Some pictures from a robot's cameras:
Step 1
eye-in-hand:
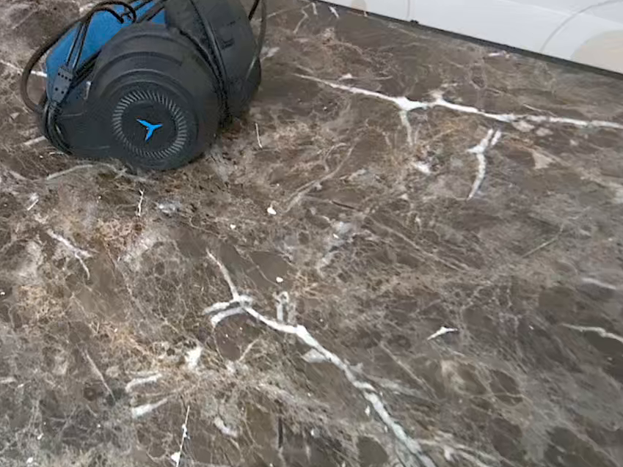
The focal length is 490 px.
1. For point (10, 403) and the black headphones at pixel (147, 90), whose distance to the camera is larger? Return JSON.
{"answer": "black headphones at pixel (147, 90)"}
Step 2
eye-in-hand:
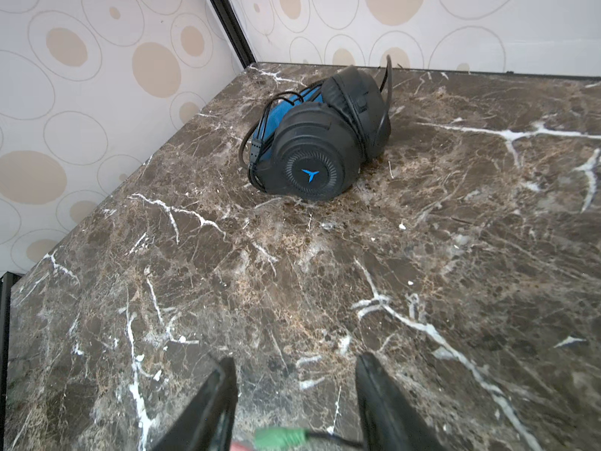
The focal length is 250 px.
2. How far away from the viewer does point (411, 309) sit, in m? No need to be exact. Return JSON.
{"answer_m": 0.22}
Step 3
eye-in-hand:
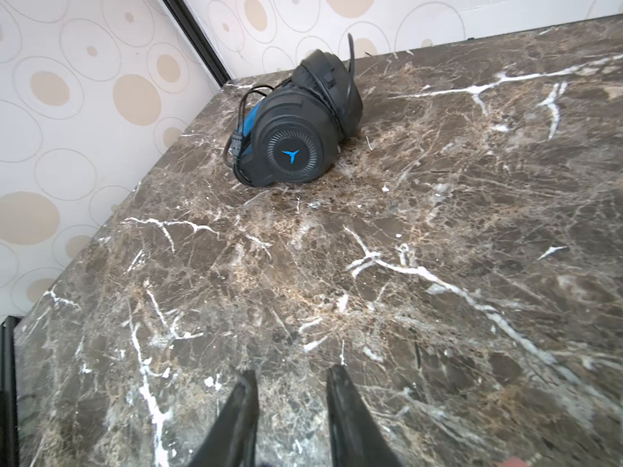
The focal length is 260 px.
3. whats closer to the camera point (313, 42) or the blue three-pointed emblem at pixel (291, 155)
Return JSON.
{"answer": "blue three-pointed emblem at pixel (291, 155)"}
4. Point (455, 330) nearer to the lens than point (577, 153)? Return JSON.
{"answer": true}
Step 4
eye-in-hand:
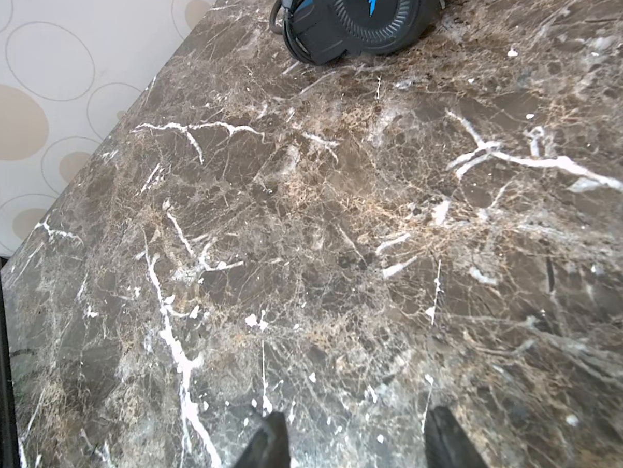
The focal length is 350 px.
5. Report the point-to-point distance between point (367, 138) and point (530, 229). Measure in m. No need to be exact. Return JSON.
{"answer_m": 0.14}
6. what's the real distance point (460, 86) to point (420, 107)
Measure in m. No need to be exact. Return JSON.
{"answer_m": 0.03}
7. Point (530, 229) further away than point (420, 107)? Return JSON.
{"answer": false}
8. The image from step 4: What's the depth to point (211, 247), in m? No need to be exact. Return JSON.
{"answer_m": 0.32}
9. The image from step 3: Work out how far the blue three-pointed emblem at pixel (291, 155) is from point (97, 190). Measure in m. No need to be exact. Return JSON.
{"answer_m": 0.56}
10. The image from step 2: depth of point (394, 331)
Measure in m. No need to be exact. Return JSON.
{"answer_m": 0.21}
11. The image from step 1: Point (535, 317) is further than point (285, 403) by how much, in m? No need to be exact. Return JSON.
{"answer_m": 0.05}
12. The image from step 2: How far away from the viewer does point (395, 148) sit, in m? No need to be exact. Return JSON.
{"answer_m": 0.32}
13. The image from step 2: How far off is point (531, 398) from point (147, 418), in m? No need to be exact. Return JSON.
{"answer_m": 0.32}
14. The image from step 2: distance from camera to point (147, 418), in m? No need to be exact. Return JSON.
{"answer_m": 0.25}
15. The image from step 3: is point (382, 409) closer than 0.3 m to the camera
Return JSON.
{"answer": true}
